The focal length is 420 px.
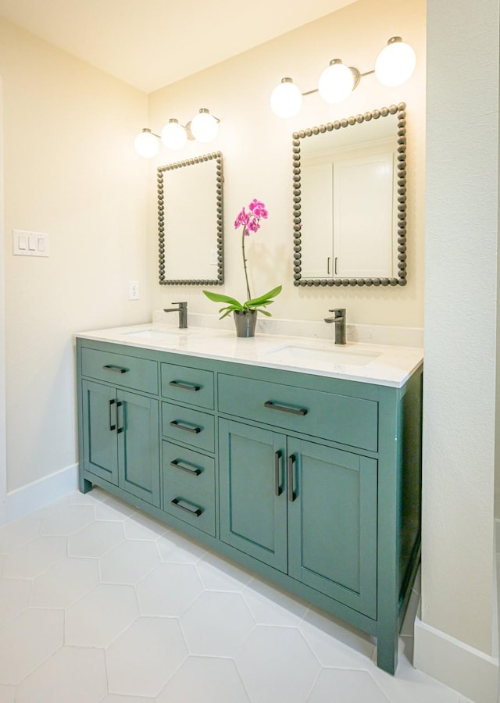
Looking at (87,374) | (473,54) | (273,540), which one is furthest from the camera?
(87,374)

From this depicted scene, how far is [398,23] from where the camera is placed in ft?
5.37

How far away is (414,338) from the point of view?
170 centimetres

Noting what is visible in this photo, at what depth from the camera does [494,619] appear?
1162 millimetres

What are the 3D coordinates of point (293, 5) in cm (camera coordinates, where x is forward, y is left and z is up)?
(176, -18, 146)

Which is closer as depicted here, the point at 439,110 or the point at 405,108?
the point at 439,110

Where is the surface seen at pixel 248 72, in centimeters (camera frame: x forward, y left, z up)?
(209, 1, 140)

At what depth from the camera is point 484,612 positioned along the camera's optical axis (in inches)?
44.1

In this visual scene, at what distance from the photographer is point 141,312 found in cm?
263

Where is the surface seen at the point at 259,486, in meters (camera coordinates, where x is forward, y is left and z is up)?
(1.49, -0.03, -0.48)

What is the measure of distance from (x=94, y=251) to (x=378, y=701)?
228 centimetres

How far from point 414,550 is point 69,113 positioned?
2.55m

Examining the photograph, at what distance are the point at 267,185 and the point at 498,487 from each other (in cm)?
172

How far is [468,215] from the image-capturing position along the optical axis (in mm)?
1068

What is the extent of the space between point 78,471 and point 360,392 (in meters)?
1.76

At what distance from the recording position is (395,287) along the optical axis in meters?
1.73

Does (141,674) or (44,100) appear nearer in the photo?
(141,674)

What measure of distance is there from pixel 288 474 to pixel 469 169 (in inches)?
40.4

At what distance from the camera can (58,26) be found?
1.91 meters

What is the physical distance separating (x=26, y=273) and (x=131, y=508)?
4.17 ft

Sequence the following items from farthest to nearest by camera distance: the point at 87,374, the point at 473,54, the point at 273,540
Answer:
the point at 87,374 > the point at 273,540 > the point at 473,54

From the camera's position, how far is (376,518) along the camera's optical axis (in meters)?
1.21
